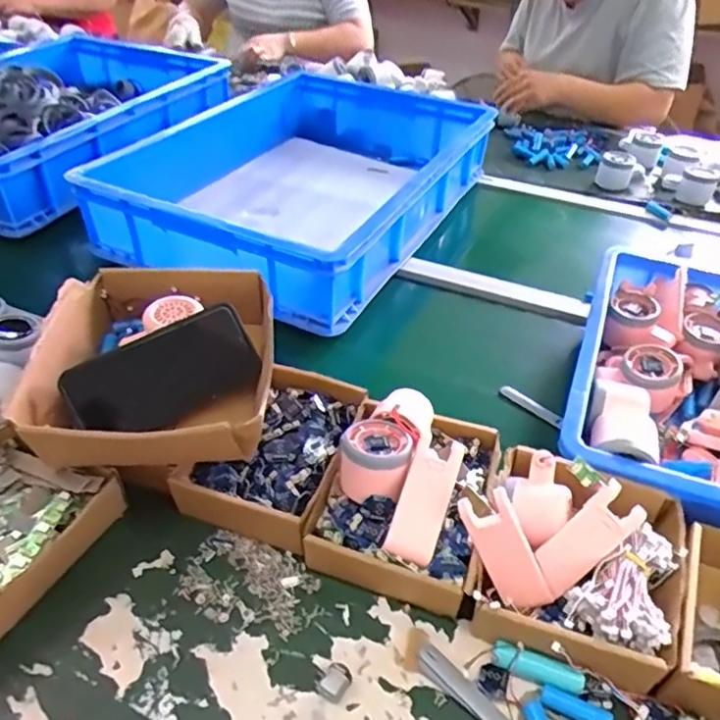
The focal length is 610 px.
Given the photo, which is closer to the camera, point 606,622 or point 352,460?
point 606,622

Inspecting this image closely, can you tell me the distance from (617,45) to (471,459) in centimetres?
106.5

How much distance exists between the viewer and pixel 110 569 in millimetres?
511

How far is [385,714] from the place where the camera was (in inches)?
17.31

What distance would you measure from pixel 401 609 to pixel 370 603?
26mm

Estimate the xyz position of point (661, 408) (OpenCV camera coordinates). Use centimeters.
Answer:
(31.9, 5.1, 63.9)

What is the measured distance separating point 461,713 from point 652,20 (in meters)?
1.29

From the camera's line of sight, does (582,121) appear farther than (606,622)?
Yes

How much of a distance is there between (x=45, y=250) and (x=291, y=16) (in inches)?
41.70

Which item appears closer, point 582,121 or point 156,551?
point 156,551

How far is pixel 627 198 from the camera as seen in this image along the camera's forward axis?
1.10 meters

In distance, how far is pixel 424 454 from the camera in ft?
1.64

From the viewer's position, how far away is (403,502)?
488 millimetres

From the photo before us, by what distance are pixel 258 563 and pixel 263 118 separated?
814 mm

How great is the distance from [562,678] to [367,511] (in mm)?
188

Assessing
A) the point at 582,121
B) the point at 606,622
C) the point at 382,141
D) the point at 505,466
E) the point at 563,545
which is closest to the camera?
the point at 606,622

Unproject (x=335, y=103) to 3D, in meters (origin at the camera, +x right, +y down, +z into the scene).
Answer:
(-0.046, -0.488, 1.150)

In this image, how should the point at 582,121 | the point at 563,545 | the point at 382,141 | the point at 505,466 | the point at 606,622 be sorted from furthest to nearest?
the point at 582,121 → the point at 382,141 → the point at 505,466 → the point at 563,545 → the point at 606,622

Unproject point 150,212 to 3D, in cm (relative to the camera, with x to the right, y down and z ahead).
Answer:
(-25.3, -17.9, 73.2)

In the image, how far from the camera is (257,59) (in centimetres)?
145.3

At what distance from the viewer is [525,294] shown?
2.809 ft

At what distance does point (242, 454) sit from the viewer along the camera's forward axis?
527 millimetres

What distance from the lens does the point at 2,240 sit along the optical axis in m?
0.89
